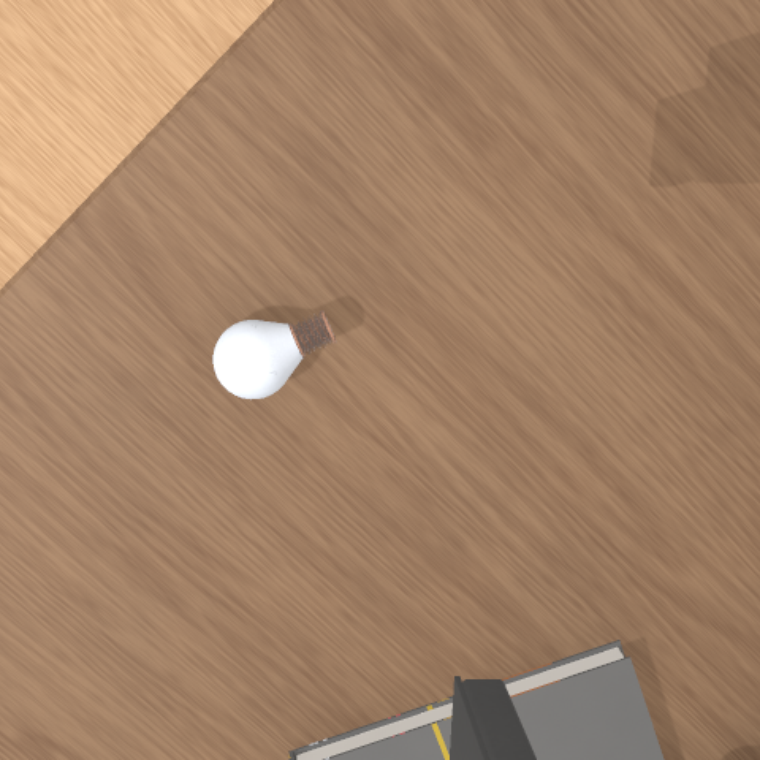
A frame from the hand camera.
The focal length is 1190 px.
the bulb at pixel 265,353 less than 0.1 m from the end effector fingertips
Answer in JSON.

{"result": false}

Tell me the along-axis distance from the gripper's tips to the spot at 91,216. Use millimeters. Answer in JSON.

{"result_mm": 260}

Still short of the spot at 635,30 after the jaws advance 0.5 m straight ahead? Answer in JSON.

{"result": false}

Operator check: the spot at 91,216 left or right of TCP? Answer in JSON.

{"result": "left"}

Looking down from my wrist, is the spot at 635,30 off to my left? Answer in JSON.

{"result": false}

